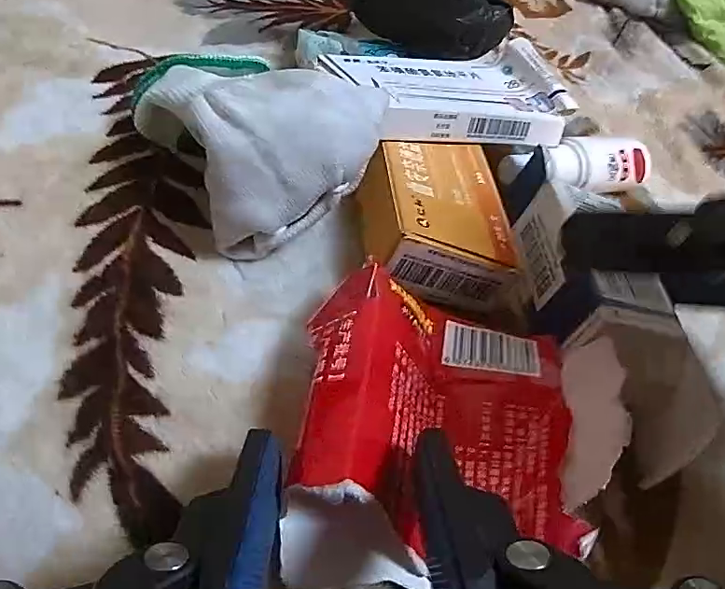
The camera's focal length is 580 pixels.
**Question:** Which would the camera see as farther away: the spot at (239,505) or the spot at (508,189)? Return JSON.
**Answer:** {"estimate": "spot at (508,189)"}

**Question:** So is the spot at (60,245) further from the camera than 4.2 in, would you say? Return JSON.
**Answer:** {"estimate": true}

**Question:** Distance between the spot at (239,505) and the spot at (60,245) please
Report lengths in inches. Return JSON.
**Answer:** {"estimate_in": 4.4}

